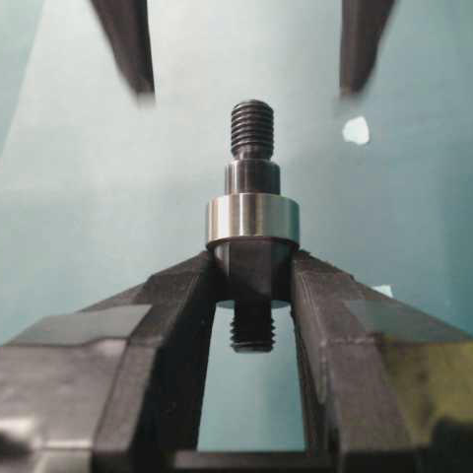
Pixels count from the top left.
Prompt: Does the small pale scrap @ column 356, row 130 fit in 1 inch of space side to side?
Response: Yes.

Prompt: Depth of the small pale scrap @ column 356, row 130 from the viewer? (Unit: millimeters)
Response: Roughly 284 millimeters.

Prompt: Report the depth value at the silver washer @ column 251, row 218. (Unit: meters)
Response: Roughly 0.154 meters.

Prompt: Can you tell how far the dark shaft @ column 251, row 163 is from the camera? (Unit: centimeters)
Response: Roughly 15.9 centimeters.

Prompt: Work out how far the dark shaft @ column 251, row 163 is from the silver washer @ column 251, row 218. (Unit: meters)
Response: Roughly 0.015 meters.

